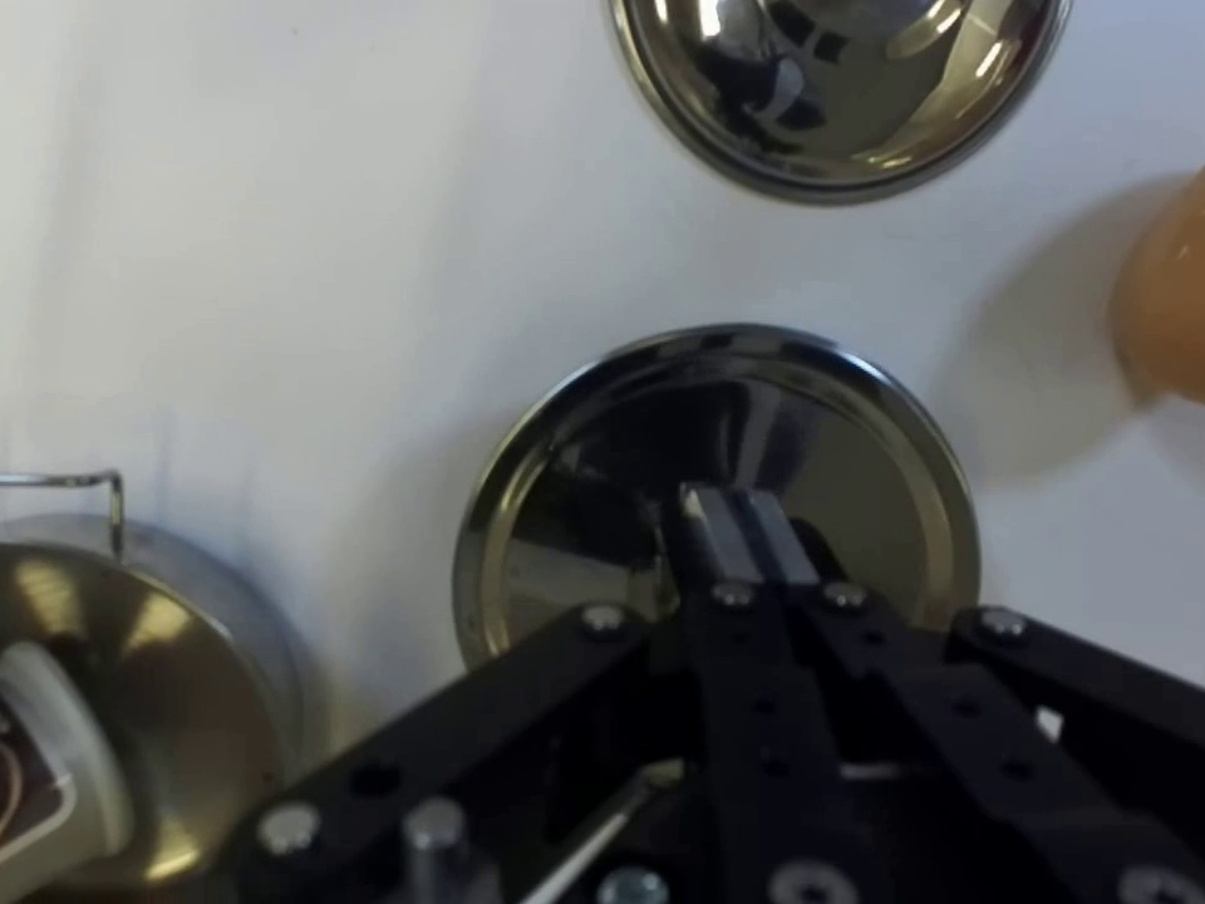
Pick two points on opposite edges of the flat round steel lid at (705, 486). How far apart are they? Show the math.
Actual size ≈ 9.6 cm
Endpoints: (466, 509), (958, 462)
Size in the image = √((958 − 466)² + (509 − 462)²) = 494 px
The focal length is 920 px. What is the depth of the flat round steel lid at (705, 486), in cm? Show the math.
Distance from the camera = focal length × actual size / size in the image = 920 × 9.6 / 494 = 17.9 cm
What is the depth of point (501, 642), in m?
0.185
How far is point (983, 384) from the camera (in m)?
0.201
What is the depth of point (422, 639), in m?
0.203
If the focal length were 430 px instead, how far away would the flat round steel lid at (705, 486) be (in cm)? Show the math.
Distance from the camera = focal length × actual size / size in the image = 430 × 9.6 / 494 = 8.4 cm
